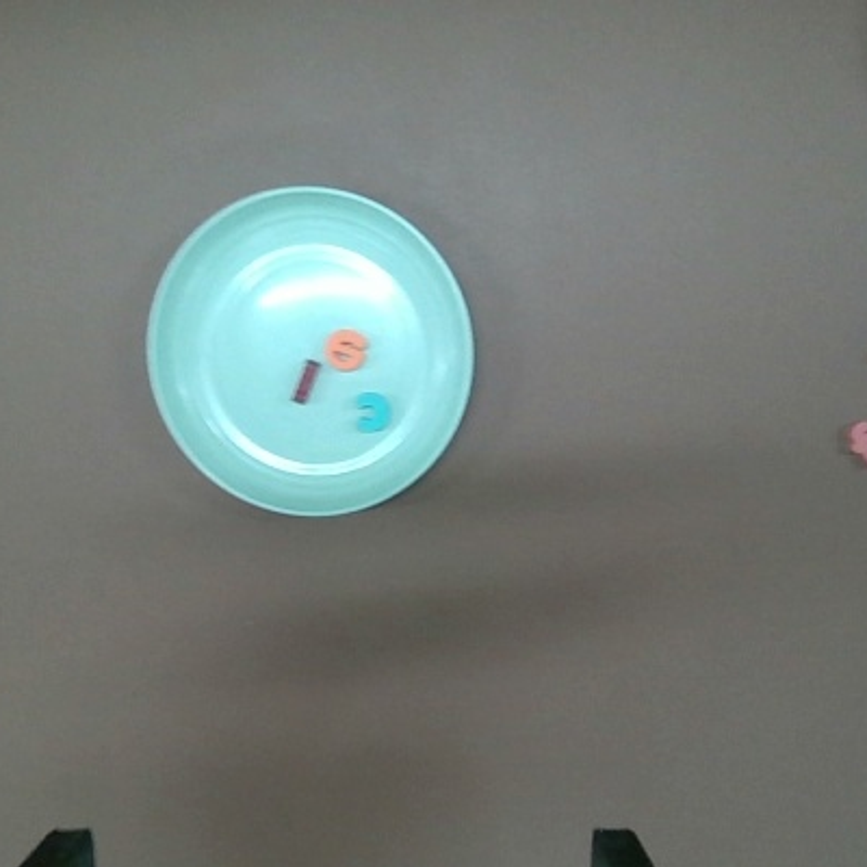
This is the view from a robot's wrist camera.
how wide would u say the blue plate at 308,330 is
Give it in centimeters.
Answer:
I'd say 19.7 cm.
